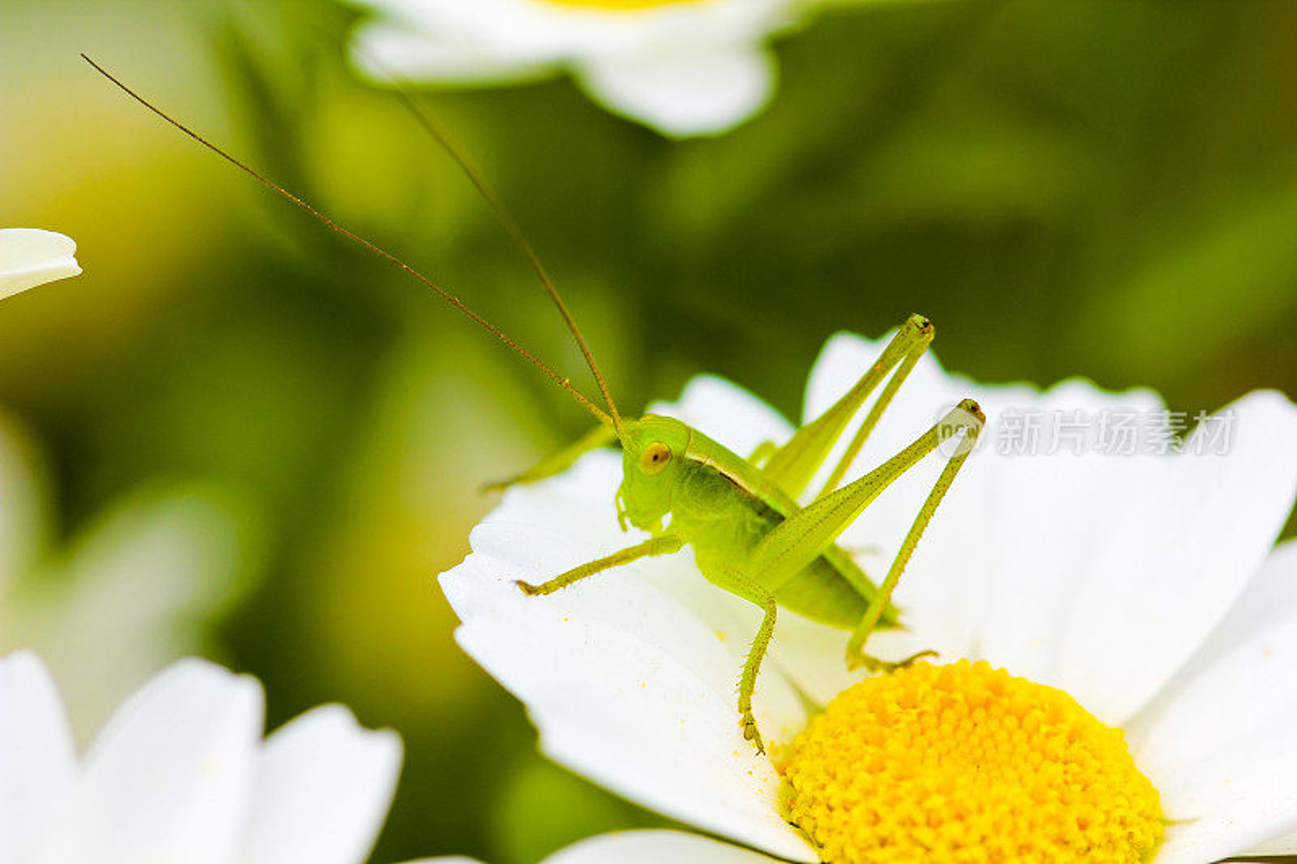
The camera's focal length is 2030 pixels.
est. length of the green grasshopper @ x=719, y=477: 3 centimetres
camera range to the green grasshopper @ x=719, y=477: 7 centimetres
